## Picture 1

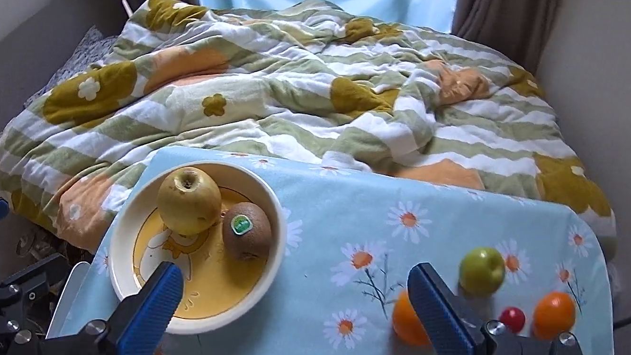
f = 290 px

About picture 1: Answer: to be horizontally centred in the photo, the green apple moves left.
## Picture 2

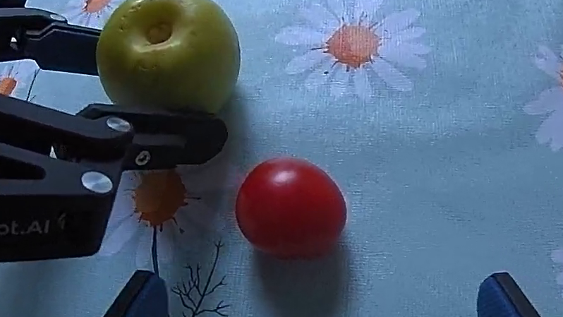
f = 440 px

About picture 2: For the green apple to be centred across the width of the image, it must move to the right.
